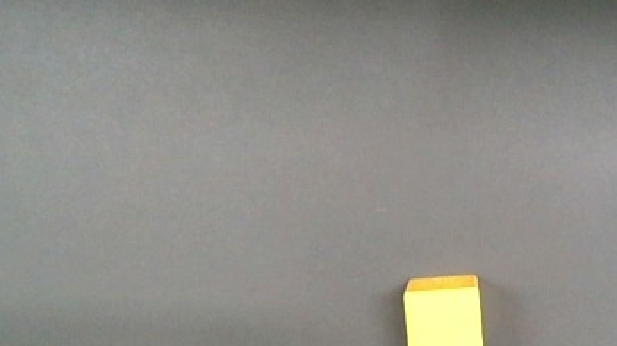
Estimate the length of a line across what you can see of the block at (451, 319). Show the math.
Physical size ≈ 4.9 cm
Edge pixels: (407, 323), (480, 317)
Apparent size = √((480 − 407)² + (323 − 317)²) = 73 px
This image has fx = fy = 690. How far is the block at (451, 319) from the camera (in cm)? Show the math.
Depth = focal length × physical size ÷ apparent size = 690 × 4.9 ÷ 73 = 46.3 cm
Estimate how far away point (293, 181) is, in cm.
50.3
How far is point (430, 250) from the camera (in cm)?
50.3
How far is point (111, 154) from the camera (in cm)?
50.9
